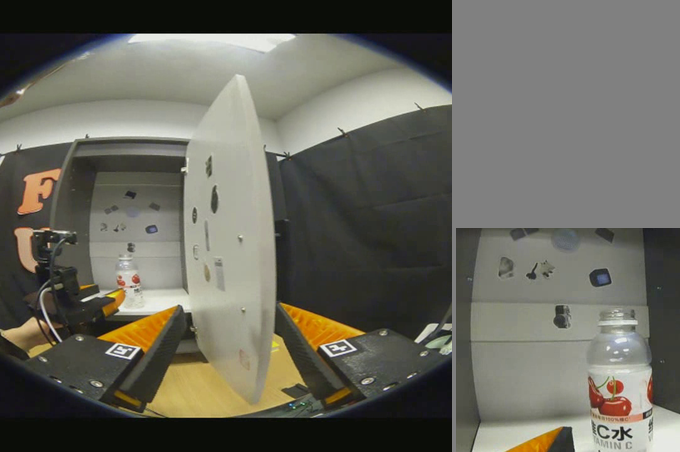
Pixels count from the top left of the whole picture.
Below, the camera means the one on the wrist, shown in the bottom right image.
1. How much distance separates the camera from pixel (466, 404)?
approx. 0.331 metres
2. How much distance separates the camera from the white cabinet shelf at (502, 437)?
approx. 0.356 metres
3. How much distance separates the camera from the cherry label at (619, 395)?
approx. 0.214 metres
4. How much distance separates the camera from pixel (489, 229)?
approx. 0.437 metres
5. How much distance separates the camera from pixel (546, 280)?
approx. 0.472 metres
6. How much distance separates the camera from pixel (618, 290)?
approx. 0.509 metres
